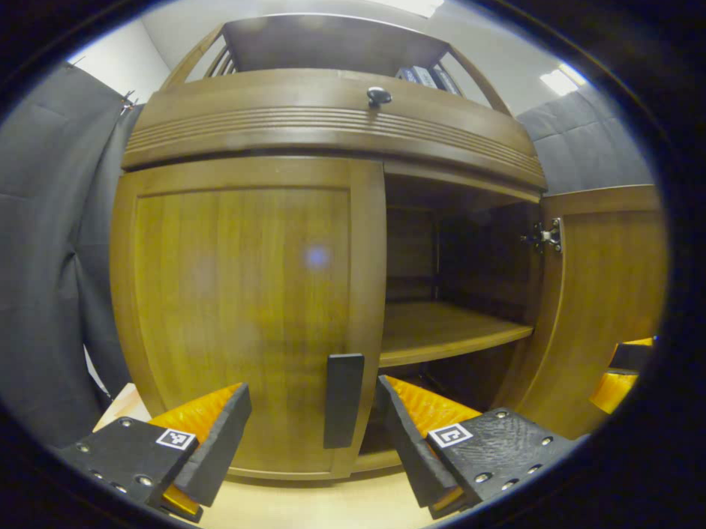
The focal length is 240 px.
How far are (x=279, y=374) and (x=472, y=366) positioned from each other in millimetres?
452

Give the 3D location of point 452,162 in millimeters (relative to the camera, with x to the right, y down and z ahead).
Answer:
(124, -134, 243)

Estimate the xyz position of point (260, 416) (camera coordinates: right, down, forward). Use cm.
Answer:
(-9.5, 19.8, 20.5)

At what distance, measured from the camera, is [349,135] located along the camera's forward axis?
21.5cm

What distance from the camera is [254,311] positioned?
0.655 ft

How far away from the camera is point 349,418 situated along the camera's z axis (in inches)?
7.83

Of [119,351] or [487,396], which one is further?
[119,351]

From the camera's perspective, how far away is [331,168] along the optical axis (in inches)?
8.38

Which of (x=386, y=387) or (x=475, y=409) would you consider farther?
(x=475, y=409)

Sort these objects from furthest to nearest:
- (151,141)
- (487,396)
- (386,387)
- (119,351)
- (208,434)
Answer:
(119,351), (487,396), (151,141), (386,387), (208,434)

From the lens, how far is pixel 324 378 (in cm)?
21.9

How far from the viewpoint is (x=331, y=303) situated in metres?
0.217

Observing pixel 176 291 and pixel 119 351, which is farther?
pixel 119 351

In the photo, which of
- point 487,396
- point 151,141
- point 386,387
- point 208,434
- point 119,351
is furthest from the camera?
point 119,351

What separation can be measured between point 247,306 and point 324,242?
0.320 ft

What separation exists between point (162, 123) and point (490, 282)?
61.6 centimetres

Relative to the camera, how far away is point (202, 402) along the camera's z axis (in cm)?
9.4

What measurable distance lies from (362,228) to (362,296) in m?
0.073

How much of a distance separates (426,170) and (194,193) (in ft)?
0.806

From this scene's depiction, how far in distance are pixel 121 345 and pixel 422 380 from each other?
2.435ft

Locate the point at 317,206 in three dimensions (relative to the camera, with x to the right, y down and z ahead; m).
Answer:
(-0.031, -0.060, 0.210)

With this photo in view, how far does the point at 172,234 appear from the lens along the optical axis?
0.577 ft

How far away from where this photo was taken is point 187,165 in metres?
0.175
